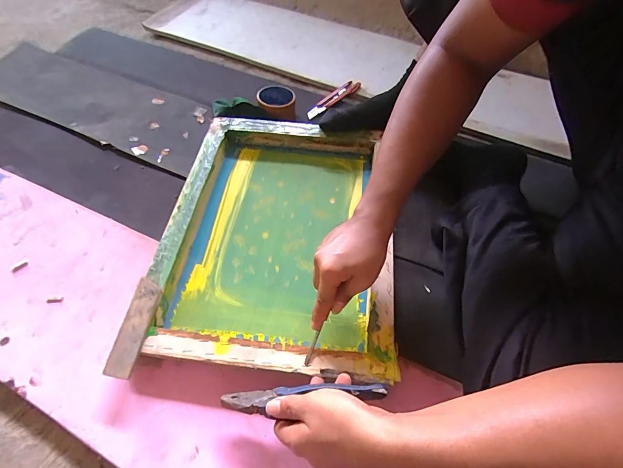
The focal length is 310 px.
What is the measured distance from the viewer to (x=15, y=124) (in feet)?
2.346

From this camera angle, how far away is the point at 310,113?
705 millimetres

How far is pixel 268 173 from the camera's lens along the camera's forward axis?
626 millimetres

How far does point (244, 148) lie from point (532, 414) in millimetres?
611

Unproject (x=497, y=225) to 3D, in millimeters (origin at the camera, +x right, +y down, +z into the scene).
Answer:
(282, -13, 476)

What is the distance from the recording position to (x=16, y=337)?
1.504 ft

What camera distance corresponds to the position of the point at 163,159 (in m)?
0.646

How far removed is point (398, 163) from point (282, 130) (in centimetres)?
31.7

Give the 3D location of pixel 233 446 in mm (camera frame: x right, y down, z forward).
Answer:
(-97, 266, 393)

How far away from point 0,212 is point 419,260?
757 mm

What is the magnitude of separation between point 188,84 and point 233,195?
0.380 meters

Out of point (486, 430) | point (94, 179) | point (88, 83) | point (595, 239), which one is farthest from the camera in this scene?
point (88, 83)

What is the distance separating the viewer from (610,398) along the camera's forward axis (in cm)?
24.7

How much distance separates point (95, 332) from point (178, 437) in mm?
204

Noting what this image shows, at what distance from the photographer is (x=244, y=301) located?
1.616ft

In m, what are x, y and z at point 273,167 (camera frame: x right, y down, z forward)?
(-0.077, -0.135, 0.634)

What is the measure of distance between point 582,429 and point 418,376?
0.712ft

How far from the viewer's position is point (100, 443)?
1.291ft

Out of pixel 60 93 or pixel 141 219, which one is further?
pixel 60 93

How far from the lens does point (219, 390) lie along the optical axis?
1.428ft

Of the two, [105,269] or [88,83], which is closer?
[105,269]

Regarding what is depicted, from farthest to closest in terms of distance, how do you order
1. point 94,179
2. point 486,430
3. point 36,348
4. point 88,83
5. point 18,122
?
1. point 88,83
2. point 18,122
3. point 94,179
4. point 36,348
5. point 486,430
